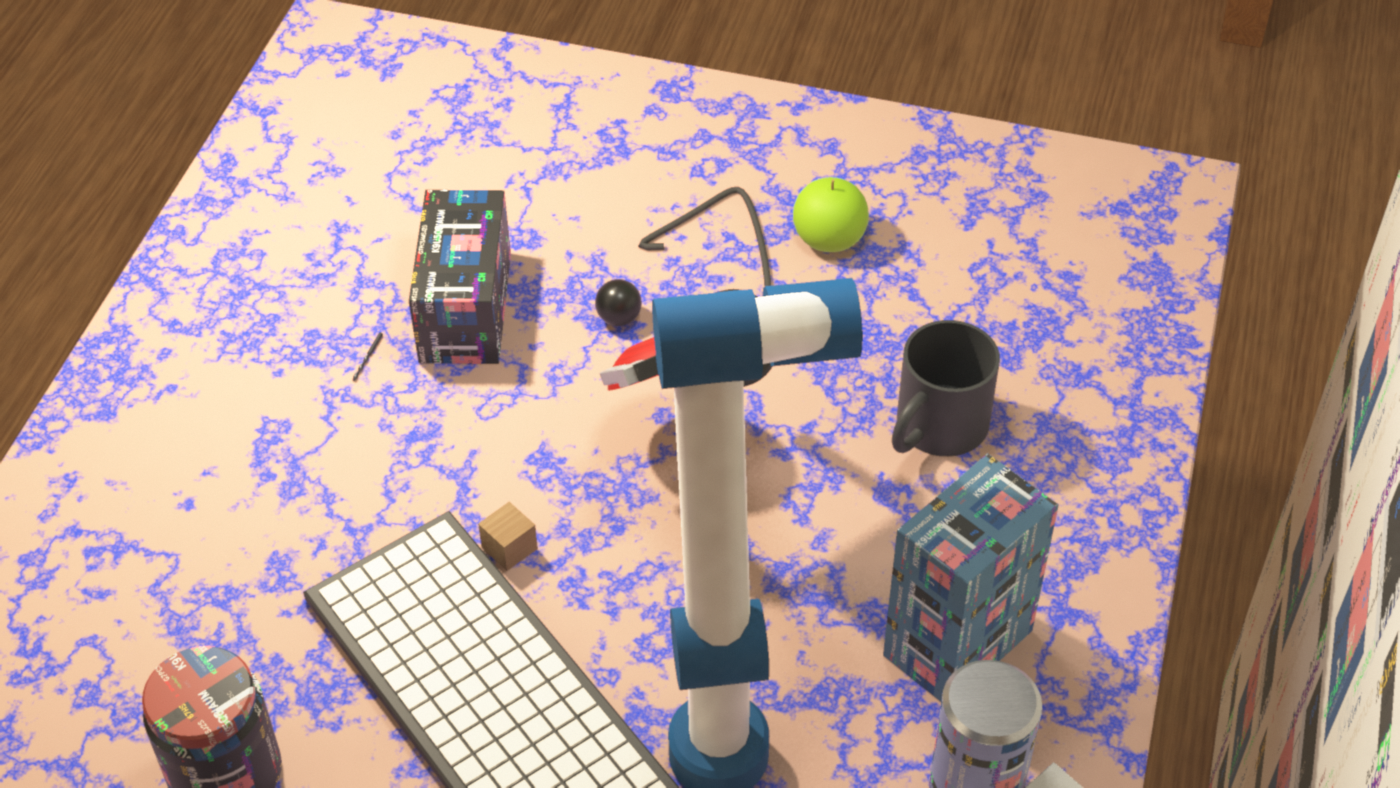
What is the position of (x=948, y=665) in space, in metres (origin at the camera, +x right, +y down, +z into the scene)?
(0.177, 0.193, 1.473)

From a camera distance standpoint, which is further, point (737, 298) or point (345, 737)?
point (345, 737)

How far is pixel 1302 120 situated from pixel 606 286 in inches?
69.41

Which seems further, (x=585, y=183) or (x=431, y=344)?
(x=585, y=183)

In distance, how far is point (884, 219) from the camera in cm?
184.0

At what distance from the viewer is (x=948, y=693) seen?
1375 mm

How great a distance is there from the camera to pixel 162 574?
5.219ft

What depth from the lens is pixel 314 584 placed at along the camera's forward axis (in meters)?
1.584

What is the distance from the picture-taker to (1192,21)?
130.22 inches

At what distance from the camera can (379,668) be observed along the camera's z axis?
1.514 metres

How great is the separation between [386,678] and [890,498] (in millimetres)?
419

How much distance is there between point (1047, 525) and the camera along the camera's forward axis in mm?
1442

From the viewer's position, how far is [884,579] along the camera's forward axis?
5.200 feet

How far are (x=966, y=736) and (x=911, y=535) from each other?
0.144 m

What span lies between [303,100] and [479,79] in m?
0.166

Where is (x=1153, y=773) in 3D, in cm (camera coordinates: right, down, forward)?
(53.0, 44.3, 241.8)

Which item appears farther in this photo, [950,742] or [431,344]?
[431,344]
